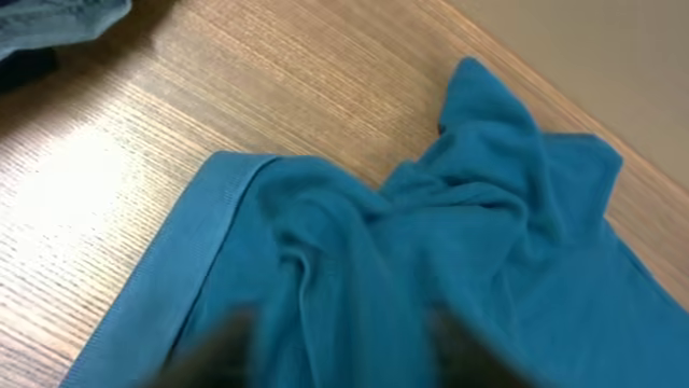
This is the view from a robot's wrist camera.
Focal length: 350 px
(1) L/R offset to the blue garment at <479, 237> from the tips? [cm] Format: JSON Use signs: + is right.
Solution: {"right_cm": 7.9}
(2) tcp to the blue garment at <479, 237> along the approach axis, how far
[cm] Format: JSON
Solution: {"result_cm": 10.1}
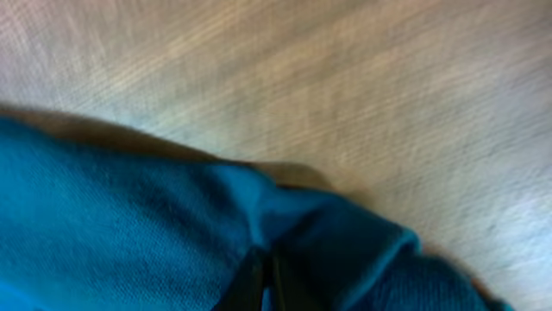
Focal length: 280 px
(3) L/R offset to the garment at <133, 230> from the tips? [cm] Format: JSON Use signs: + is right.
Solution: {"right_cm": -5.6}
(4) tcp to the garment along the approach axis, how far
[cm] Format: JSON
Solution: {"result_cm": 1.6}
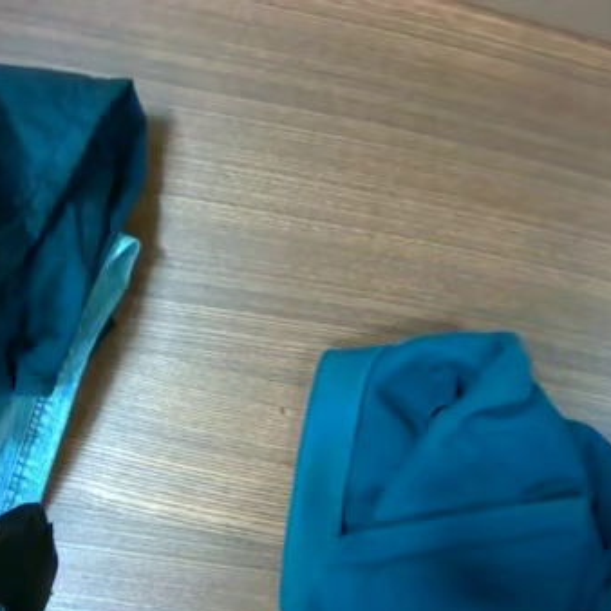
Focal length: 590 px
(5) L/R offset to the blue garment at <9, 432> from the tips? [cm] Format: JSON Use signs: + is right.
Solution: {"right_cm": -19.2}
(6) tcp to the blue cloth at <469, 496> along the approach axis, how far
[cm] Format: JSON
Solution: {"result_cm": 21.0}
